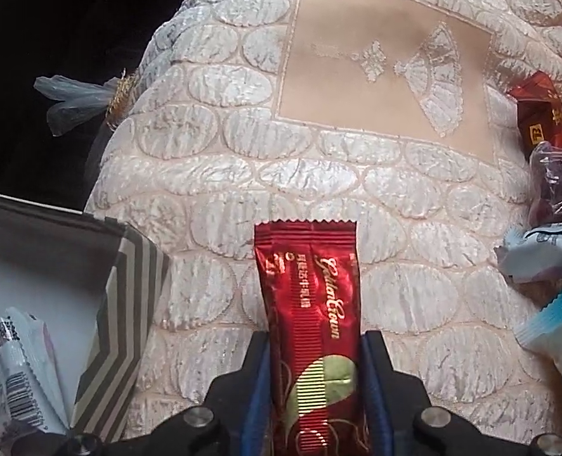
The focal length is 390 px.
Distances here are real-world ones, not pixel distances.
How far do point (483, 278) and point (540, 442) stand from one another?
10.0 cm

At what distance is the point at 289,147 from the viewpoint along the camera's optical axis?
18.2 centimetres

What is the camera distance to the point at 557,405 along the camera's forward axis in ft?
0.38

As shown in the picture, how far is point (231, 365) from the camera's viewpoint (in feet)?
0.43

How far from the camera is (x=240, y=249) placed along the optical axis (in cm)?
14.9

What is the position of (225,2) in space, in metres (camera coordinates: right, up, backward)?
(-0.036, 0.135, -0.204)

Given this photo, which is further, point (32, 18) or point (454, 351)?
point (32, 18)

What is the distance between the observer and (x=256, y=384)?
0.09m

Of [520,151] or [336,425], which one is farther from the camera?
[520,151]

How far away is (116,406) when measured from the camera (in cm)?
12.2

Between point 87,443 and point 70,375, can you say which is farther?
point 70,375

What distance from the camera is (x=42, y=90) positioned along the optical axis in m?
0.34

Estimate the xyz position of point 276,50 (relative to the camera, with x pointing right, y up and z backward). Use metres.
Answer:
(-0.004, 0.097, -0.197)

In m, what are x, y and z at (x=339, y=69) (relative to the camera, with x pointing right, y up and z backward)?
(0.031, 0.088, -0.201)

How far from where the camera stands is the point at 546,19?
0.718 feet

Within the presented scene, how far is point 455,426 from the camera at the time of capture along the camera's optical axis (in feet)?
0.22

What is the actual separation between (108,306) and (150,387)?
40mm

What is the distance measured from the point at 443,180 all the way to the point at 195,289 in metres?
0.13

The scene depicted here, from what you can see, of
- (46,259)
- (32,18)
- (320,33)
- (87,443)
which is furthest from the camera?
(32,18)

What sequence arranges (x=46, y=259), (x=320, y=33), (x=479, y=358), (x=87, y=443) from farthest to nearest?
(x=320, y=33) → (x=46, y=259) → (x=479, y=358) → (x=87, y=443)

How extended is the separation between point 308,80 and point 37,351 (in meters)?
0.18

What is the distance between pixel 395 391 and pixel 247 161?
0.404 feet

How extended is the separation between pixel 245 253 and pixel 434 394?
8.9 cm
